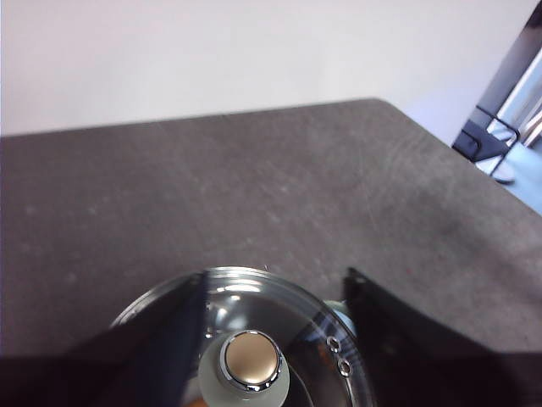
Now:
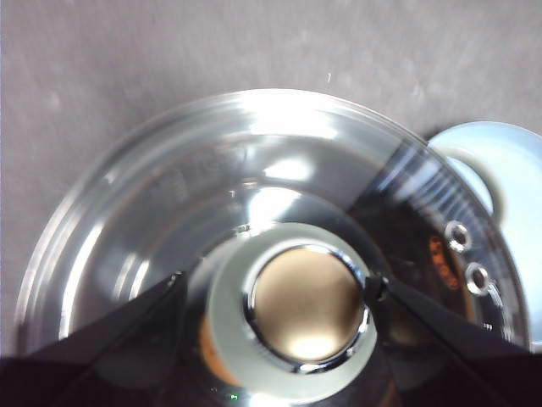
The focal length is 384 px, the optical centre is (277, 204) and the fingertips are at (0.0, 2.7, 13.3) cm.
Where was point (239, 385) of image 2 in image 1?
out of view
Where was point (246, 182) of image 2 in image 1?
[215, 330]
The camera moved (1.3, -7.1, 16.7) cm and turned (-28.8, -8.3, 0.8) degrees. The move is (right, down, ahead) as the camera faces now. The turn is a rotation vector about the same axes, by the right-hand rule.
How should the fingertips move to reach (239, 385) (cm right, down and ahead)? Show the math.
In image 1: out of view, so can't triangulate
Estimated depth: about 15.5 cm
Right of the camera = (x - centre x) * depth / focal length = (239 - 277) * 15.5 / 384 = -1.5 cm
Down from the camera = (y - centre y) * depth / focal length = (385 - 204) * 15.5 / 384 = 7.3 cm
Offset = (right, down, depth) - fingertips = (-1.5, 7.3, 15.5) - (0.0, 2.7, 13.3) = (-1.5, 4.6, 2.2) cm
Between the fingers? no
